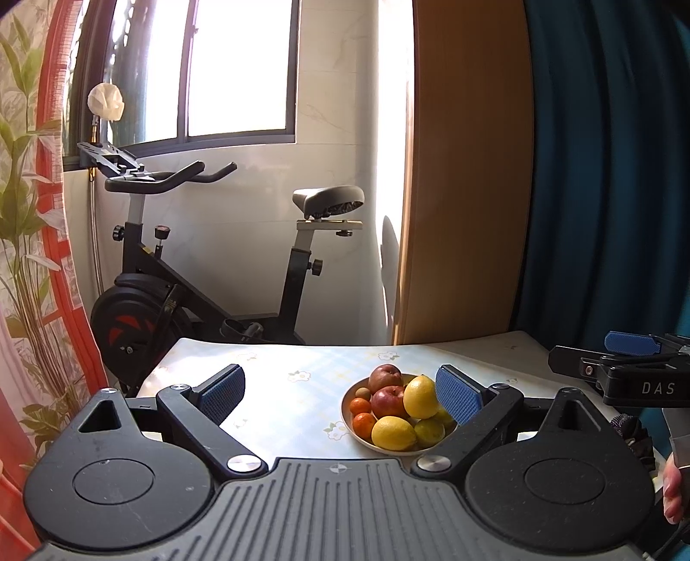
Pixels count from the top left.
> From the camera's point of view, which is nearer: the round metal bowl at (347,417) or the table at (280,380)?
The round metal bowl is closest.
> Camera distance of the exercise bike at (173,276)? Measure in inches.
Close to 34.5 in.
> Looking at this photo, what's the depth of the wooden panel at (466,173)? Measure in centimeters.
It's roughly 56.9 cm from the lens.
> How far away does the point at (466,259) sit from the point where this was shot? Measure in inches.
Roughly 25.1 in.
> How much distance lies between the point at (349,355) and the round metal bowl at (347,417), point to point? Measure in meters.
~0.187 m
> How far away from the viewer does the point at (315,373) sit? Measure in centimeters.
It's about 56.8 cm away.
